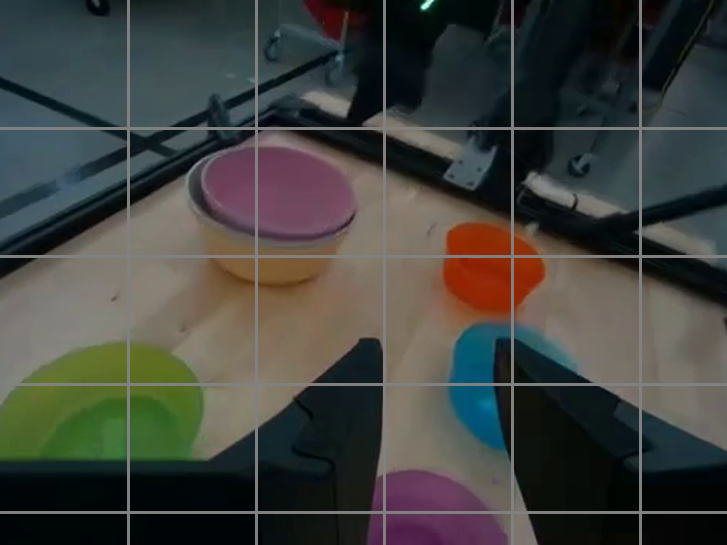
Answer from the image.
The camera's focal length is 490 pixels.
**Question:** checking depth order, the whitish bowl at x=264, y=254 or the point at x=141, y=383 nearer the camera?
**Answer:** The point at x=141, y=383

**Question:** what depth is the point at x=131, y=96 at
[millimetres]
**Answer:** 2291 mm

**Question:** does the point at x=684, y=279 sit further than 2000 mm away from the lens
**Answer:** No

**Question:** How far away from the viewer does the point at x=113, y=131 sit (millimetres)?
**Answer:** 2059 mm

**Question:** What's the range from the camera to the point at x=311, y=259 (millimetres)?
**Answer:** 479 mm

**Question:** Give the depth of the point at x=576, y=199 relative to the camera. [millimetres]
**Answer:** 741 mm

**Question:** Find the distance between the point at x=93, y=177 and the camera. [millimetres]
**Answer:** 1806 mm

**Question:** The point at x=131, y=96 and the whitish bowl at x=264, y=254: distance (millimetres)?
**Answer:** 2208 mm

